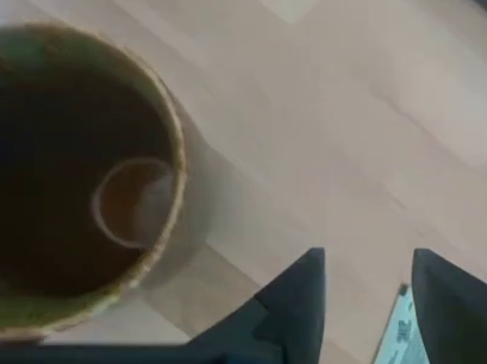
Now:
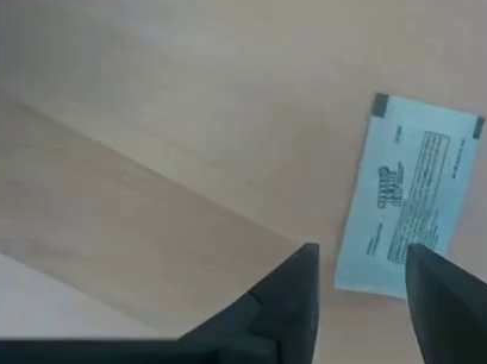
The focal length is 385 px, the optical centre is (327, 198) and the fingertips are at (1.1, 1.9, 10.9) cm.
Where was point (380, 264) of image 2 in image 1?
out of view
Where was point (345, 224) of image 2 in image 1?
[379, 348]
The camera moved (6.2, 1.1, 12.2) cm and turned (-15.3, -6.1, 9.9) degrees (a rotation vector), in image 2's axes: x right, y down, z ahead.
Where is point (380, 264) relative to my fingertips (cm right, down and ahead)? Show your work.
Same point in image 1: out of view, so can't triangulate
Estimated depth ≈ 12.7 cm
Right of the camera = (x - centre x) * depth / focal length = (380 - 327) * 12.7 / 385 = 1.7 cm
Down from the camera = (y - centre y) * depth / focal length = (264 - 198) * 12.7 / 385 = 2.2 cm
From the fingertips = (right, down, depth) - fingertips = (1.7, 2.2, 12.7) - (1.1, 1.9, 10.9) = (0.6, 0.3, 1.8) cm
Would the fingertips close on that exact spot? no
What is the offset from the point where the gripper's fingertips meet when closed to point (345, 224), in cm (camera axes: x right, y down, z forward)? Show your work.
Same point in image 1: (379, 348)
Lens distortion: small
Corrected for the turn = (379, 348) rotated by (15.3, 6.1, -9.9) degrees = (433, 227)
Shift in x = 433 - 345 = 88 px
Pixels from centre = 433 - 327 = 106 px
Depth = (focal length * move right - pixels from centre * move ahead) / shift = (385 * 6.2 - 106 * 12.2) / 88 = (2387 - 1293.2) / 88 = 1093.8 / 88 = 12.4 cm
Right of the camera = (x - centre x) * depth / focal length = (345 - 327) * 12.4 / 385 = 0.6 cm
Down from the camera = (y - centre y) * depth / focal length = (224 - 198) * 12.4 / 385 = 0.8 cm
From the fingertips = (right, down, depth) - fingertips = (0.6, 0.8, 12.4) - (1.1, 1.9, 10.9) = (-0.5, -1.1, 1.5) cm
Would the fingertips close on that exact spot? no
